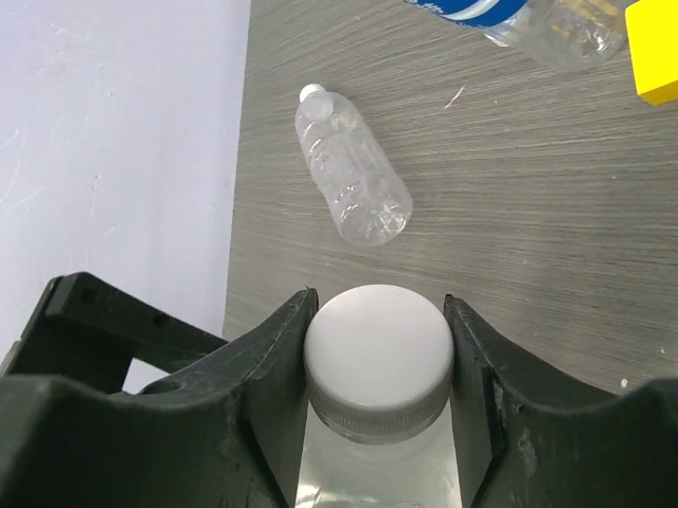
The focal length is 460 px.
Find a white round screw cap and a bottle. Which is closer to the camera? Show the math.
White round screw cap: at (378, 336), depth ≈ 12.1 cm
Bottle: at (359, 184), depth ≈ 35.0 cm
Comparison: 12.1 < 35.0
Answer: white round screw cap
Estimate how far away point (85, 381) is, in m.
0.197
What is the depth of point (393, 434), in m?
0.114
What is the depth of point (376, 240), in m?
0.378
